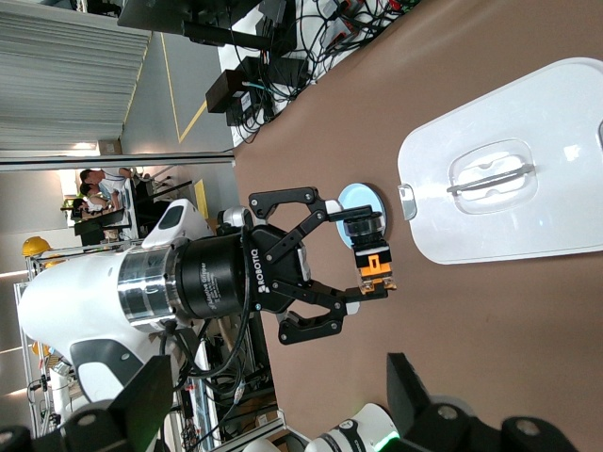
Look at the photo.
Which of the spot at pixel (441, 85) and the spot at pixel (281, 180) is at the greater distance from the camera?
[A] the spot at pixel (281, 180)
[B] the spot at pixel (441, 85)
[A] the spot at pixel (281, 180)
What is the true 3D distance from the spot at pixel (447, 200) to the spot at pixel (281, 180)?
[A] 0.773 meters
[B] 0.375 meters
[A] 0.773 meters
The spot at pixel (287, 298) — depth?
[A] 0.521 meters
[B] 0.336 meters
[B] 0.336 meters
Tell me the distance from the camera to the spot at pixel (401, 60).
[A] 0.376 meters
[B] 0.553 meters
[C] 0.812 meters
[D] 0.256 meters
[C] 0.812 meters
